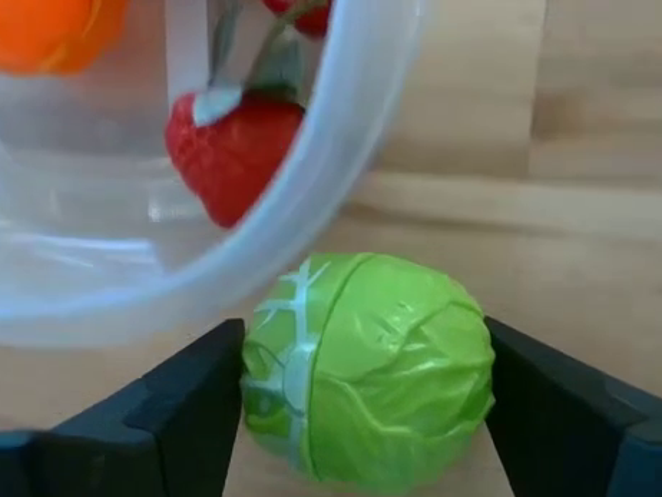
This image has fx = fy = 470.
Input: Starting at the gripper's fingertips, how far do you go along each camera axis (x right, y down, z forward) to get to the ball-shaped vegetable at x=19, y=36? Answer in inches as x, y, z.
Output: (-3.2, -2.8, 0.0)
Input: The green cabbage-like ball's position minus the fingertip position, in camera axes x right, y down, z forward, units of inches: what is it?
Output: (-0.1, 0.1, -1.2)
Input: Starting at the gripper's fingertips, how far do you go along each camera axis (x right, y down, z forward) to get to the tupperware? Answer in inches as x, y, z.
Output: (-3.8, -1.0, 1.3)
